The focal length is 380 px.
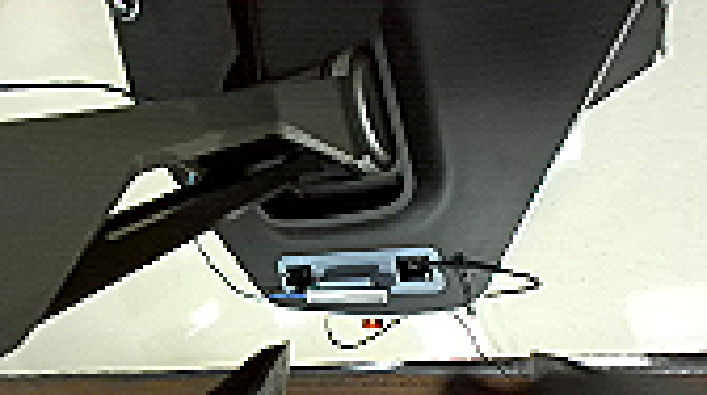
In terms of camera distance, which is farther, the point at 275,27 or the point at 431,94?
the point at 275,27

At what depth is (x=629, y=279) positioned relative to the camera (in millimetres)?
616

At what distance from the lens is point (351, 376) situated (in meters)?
0.900

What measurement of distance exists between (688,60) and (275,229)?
0.602 meters

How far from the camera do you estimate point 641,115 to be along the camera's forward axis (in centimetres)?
55.4

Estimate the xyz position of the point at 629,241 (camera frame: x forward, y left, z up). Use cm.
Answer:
(60.3, -43.9, -7.0)

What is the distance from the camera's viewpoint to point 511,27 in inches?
13.43

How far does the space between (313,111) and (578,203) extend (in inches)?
20.39

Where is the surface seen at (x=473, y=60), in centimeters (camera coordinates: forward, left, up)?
(35.8, -11.4, 12.9)

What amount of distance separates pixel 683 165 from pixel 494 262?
0.389 m

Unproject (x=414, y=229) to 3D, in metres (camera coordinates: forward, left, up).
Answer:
(0.413, -0.067, -0.034)

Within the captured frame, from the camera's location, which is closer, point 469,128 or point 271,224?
point 469,128

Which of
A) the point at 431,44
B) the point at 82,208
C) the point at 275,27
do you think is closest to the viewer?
the point at 82,208

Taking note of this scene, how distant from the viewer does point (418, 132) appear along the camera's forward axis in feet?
1.272

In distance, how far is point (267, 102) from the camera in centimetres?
25.8

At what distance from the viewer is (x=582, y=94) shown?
1.077ft

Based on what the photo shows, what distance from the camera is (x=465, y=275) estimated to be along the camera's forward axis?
15.56 inches

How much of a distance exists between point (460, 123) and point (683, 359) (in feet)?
1.966

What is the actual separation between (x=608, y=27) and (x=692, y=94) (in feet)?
1.101

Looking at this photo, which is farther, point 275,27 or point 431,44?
point 275,27

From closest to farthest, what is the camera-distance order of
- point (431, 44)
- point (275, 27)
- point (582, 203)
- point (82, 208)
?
point (82, 208), point (431, 44), point (275, 27), point (582, 203)

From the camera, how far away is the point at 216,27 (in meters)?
0.488

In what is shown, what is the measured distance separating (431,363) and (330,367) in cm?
26.5
